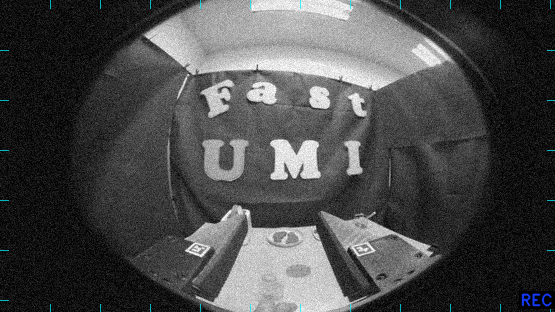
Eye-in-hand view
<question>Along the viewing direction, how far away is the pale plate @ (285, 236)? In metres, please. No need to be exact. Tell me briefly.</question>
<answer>0.66 m from the camera.</answer>
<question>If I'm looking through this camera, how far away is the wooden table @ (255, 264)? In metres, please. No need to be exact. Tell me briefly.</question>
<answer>0.42 m from the camera.</answer>
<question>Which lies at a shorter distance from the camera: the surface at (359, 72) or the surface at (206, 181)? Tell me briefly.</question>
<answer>The surface at (206, 181), I think.</answer>
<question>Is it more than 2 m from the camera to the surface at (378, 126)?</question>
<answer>No.</answer>
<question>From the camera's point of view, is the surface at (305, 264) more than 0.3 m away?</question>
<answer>Yes.</answer>
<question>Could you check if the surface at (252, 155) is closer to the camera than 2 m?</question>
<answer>Yes.</answer>
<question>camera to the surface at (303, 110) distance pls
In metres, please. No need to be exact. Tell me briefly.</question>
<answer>Looks like 0.95 m.</answer>
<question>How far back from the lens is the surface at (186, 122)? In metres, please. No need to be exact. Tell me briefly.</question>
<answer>Around 0.79 m.</answer>
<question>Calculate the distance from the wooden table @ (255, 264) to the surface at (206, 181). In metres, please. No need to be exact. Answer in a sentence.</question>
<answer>That's roughly 0.65 m.</answer>
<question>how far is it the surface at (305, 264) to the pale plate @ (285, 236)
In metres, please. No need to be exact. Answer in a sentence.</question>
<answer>It's about 0.25 m.</answer>
